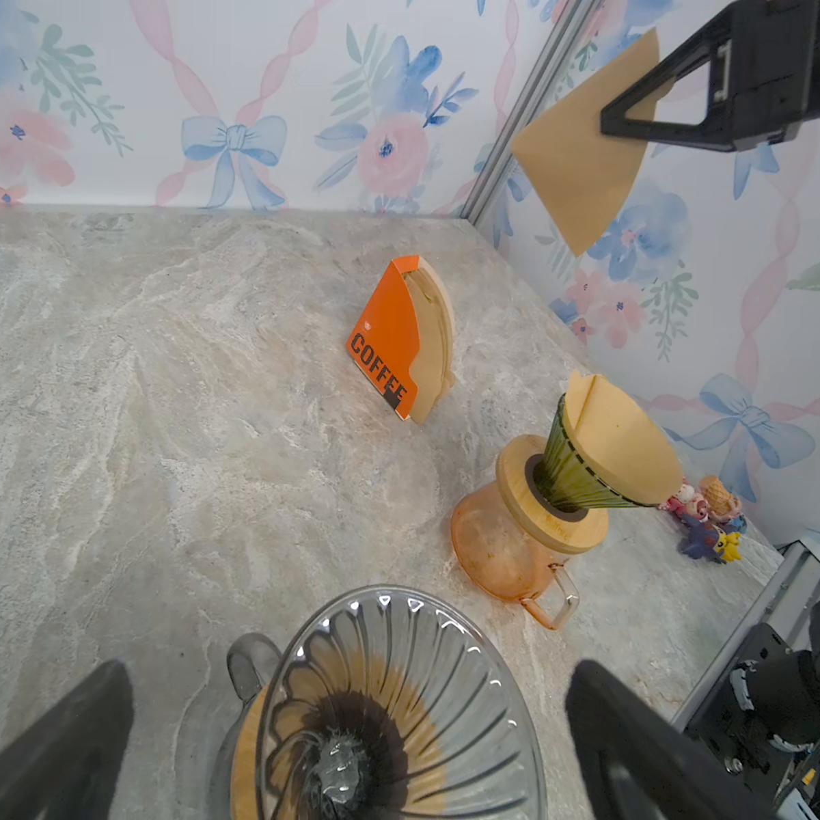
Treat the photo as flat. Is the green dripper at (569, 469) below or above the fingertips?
The green dripper at (569, 469) appears above the fingertips in the photo.
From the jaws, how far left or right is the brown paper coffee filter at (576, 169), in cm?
From here, 16.9 centimetres right.
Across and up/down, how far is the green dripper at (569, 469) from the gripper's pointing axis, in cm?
You'd move 15.7 centimetres right and 8.9 centimetres down.
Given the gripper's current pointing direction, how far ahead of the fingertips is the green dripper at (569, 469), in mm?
About 215 millimetres.
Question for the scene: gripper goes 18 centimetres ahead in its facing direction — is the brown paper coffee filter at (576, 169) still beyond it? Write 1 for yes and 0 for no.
1
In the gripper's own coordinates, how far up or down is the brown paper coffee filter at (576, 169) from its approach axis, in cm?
Move the gripper 9.0 centimetres up.
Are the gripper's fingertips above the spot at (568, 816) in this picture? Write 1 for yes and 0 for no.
1.
